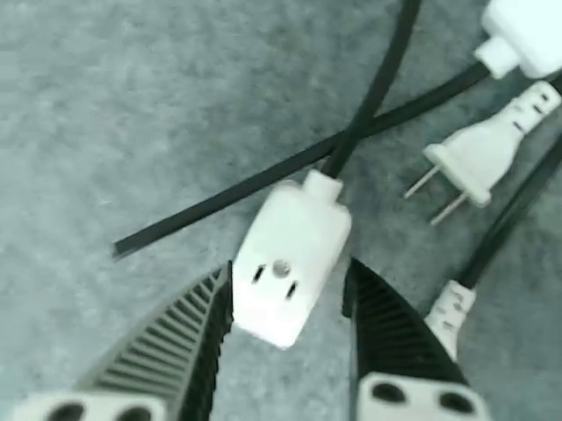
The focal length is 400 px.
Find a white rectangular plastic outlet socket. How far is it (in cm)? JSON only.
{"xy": [295, 238], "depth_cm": 14.1}
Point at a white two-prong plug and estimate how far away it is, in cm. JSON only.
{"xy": [479, 159], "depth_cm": 14.6}
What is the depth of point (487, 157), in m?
0.145
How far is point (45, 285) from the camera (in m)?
0.176
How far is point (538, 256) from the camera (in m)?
0.150
